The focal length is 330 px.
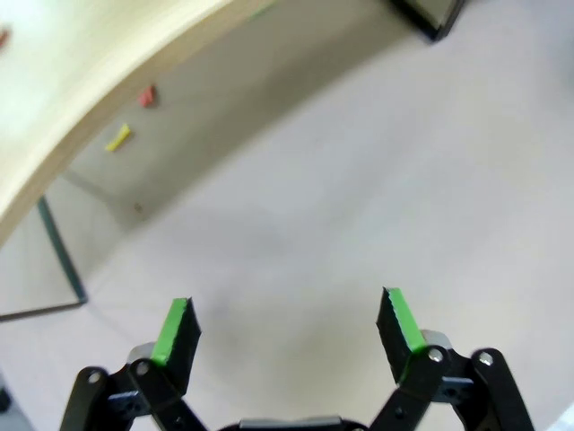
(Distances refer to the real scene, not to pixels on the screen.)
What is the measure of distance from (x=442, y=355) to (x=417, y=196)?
17.0 centimetres

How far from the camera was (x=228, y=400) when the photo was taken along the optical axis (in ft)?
0.792

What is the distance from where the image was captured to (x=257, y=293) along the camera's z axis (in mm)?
246

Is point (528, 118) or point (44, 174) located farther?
point (528, 118)

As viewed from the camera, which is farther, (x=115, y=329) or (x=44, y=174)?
(x=115, y=329)

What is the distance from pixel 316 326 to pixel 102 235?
20.2cm

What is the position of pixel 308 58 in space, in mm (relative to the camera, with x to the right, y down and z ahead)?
(18, -139, 257)

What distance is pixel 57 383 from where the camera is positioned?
258 millimetres

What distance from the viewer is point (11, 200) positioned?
0.101 meters

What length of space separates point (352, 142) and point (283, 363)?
0.598 feet

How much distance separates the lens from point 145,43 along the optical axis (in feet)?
0.315

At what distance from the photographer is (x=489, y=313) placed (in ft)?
0.744

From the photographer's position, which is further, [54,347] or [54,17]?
[54,347]

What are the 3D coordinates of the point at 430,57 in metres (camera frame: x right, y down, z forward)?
(0.129, -0.146, 0.246)

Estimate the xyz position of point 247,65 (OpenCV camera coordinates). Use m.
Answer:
(-0.035, -0.135, 0.261)

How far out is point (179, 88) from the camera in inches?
10.49

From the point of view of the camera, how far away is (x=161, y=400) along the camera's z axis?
79 millimetres

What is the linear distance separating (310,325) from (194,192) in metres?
0.140

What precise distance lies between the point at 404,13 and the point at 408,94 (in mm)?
92

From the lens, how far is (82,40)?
0.100 metres

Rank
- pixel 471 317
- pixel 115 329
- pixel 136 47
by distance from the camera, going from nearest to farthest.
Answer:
pixel 136 47 → pixel 471 317 → pixel 115 329

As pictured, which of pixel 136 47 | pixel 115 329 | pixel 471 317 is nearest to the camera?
pixel 136 47

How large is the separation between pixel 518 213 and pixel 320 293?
0.604ft
